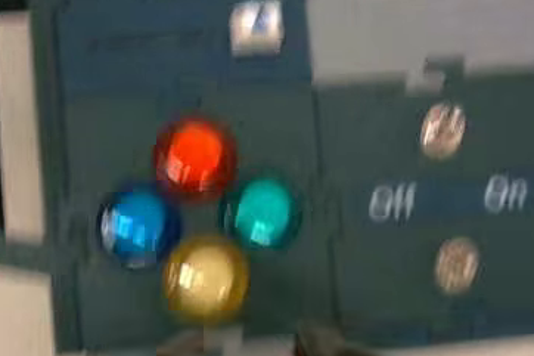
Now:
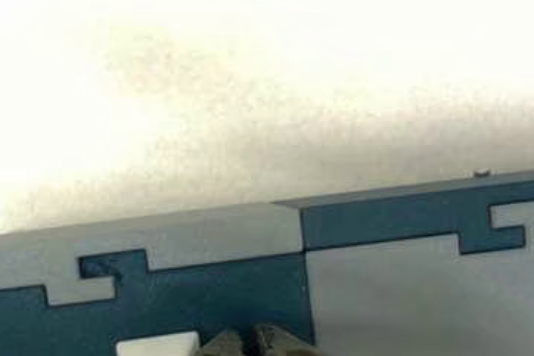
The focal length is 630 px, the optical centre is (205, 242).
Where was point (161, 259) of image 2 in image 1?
out of view
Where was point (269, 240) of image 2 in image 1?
out of view
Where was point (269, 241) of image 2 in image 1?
out of view
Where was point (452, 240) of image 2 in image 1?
out of view
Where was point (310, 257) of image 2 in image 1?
out of view
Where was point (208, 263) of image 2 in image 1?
out of view
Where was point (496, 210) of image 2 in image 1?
out of view
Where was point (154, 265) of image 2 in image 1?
out of view
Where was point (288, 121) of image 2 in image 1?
out of view
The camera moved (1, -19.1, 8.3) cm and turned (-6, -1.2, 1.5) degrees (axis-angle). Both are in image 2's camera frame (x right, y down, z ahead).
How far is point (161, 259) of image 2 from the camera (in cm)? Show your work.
Match in image 1: out of view, so can't triangulate
Depth ≈ 14.9 cm
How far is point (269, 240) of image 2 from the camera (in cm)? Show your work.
Match in image 1: out of view, so can't triangulate
Depth ≈ 15.0 cm
